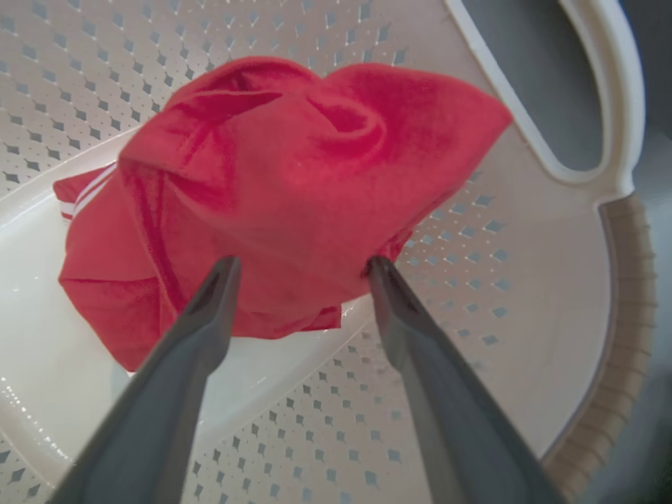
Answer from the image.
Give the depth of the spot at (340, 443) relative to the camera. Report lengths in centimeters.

16.9cm.

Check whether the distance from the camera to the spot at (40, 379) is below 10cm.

No.

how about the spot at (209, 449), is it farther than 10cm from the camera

Yes.

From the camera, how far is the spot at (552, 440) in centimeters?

About 10.3cm.

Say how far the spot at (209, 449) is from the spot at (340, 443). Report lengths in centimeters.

About 8.6cm.

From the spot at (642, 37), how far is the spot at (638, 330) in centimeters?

That's roughly 26.2cm.

